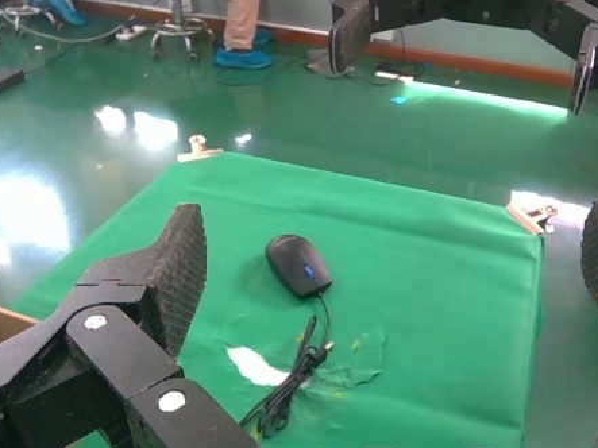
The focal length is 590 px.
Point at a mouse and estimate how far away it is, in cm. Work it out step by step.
Pixel: (300, 269)
Opposite edges: (277, 237), (321, 294)
Apparent size = sqrt((321 - 277)^2 + (294 - 237)^2) = 72 px
Actual size ≈ 9.1 cm
Depth = focal length * actual size / apparent size = 590 * 9.1 / 72 = 74.6 cm
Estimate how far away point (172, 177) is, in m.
0.921
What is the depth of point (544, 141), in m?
2.718
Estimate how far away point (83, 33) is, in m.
3.744
